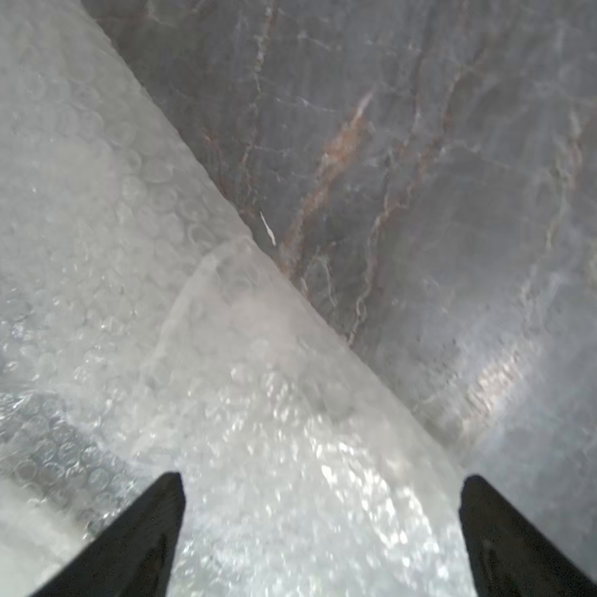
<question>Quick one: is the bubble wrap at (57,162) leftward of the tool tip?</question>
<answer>yes</answer>
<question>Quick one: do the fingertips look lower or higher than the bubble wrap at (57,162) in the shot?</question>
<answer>lower</answer>
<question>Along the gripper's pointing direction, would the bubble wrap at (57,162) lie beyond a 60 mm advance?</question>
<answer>yes</answer>
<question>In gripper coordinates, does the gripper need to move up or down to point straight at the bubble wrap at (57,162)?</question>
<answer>up</answer>
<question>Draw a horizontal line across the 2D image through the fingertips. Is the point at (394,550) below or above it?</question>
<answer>below</answer>
